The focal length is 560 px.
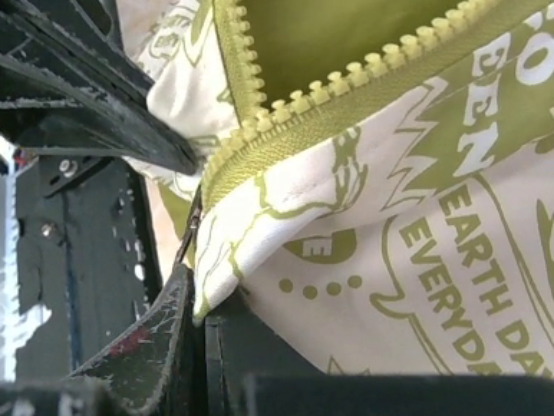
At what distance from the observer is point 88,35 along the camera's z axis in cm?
14.5

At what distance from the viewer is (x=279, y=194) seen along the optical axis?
105 mm

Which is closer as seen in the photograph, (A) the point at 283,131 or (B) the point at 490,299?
(A) the point at 283,131

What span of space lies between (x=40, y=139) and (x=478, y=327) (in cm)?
14.8

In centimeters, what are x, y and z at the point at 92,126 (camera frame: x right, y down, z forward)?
(-5.9, -2.6, 17.4)

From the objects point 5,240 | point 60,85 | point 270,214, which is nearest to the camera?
point 270,214

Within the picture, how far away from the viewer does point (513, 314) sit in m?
0.159

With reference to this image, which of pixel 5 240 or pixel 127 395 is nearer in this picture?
pixel 127 395

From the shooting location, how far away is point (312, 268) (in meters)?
0.132

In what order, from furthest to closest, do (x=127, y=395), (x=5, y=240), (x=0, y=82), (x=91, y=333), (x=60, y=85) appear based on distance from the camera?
(x=5, y=240), (x=91, y=333), (x=0, y=82), (x=60, y=85), (x=127, y=395)

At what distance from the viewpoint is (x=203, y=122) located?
0.463 feet

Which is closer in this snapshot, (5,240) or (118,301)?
(118,301)

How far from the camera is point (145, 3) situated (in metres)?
0.468

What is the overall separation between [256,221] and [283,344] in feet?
0.080

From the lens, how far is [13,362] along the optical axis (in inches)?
14.47

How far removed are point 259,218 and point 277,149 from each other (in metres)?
0.013

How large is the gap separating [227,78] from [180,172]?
41 millimetres

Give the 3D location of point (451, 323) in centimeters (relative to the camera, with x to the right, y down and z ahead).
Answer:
(4.5, 3.0, 15.3)

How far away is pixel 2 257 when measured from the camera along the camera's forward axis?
0.422 metres

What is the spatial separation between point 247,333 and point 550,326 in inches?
4.19

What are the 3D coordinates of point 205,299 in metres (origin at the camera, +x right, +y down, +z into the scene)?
(-0.014, 0.018, 0.111)

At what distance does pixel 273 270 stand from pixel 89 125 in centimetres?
8.7

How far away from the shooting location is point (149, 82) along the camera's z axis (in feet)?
0.485
